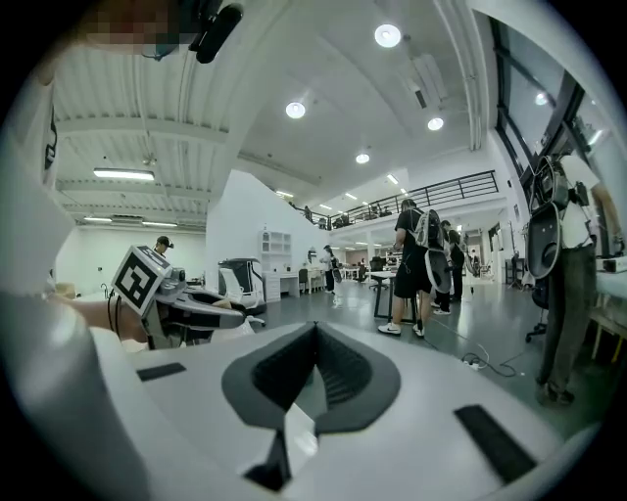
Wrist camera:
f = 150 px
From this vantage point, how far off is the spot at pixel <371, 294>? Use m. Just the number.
4.3

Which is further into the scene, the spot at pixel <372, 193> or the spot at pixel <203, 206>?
spot at pixel <372, 193>

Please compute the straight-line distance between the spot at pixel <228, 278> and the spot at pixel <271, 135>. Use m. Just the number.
5.8

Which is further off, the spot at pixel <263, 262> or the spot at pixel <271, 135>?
spot at pixel <271, 135>

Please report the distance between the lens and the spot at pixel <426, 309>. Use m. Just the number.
1.5

